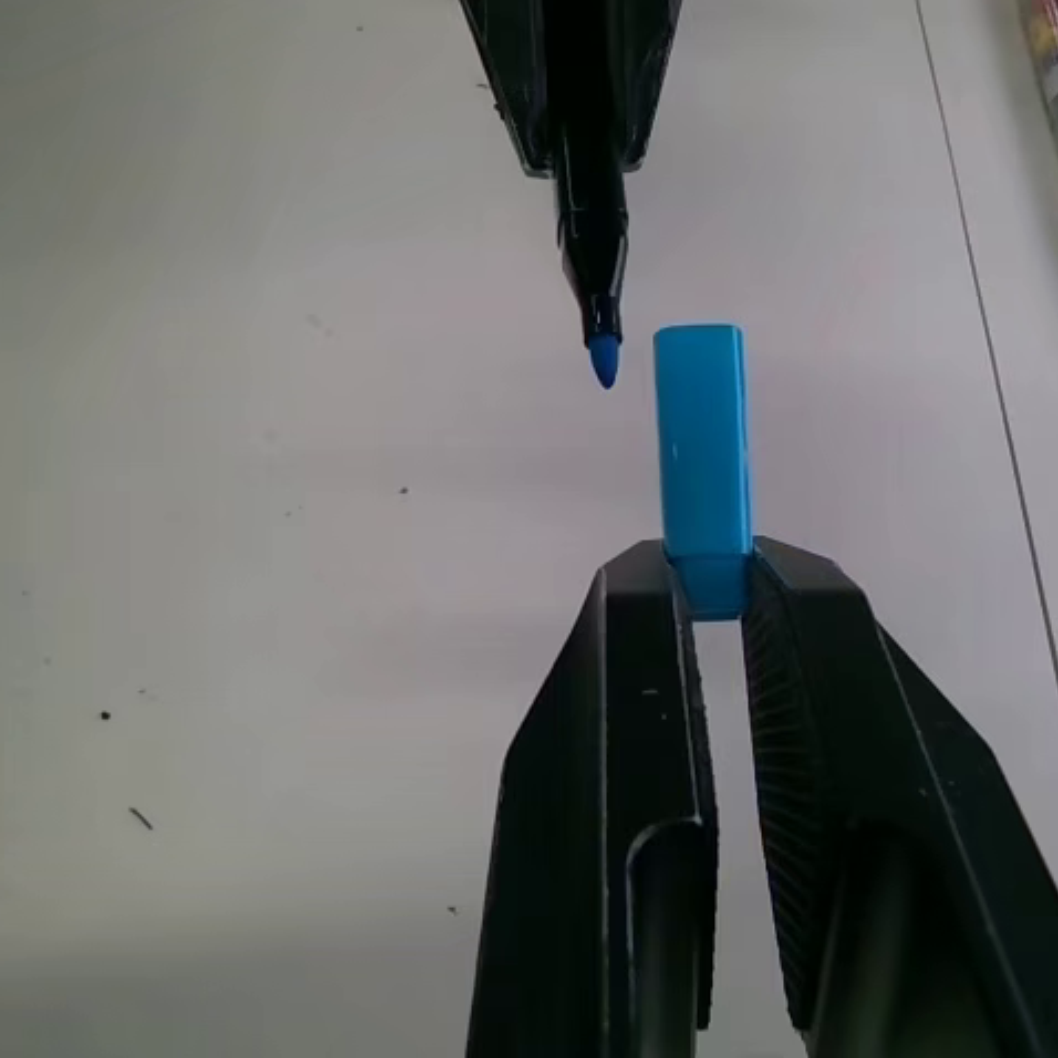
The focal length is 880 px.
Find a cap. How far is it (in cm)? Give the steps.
Position in the image: (702, 468)
Opposite edges: (698, 323), (712, 620)
Size in the image = √((712 − 698)² + (620 − 323)²) = 297 px
True size ≈ 3.5 cm
Depth = focal length × true size ÷ size in the image = 880 × 3.5 ÷ 297 = 10.4 cm
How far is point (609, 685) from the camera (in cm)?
7.0
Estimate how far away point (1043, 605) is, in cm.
25.3
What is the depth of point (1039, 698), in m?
0.242
